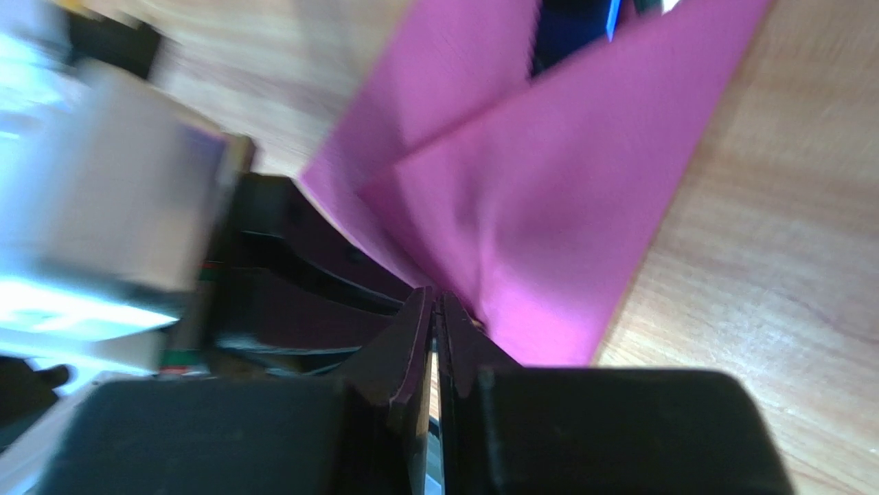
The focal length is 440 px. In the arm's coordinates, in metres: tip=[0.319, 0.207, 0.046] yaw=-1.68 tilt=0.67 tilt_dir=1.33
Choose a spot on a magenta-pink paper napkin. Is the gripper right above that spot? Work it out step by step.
Magenta-pink paper napkin: pixel (514, 188)
Where the gripper would land: (487, 241)
Gap right in the picture ≈ 0.007 m
Gap up in the picture ≈ 0.029 m
Picture right, in the arm's axes = (cos(yaw), sin(yaw)) = (cos(-1.68), sin(-1.68)) = (-0.109, -0.994)
Picture up, in the arm's axes = (-sin(yaw), cos(yaw)) = (0.994, -0.109)
Move = gap right × picture right + gap up × picture up = 0.007 × (-0.109, -0.994) + 0.029 × (0.994, -0.109) = (0.028, -0.010) m
New position = tip + move = (0.319, 0.207) + (0.028, -0.010) = (0.347, 0.197) m
Length of the move = √(0.028² + (-0.010)²) = 0.030 m
Lined up (within 0.02 m)? 0.030 ≥ 0.02, so no
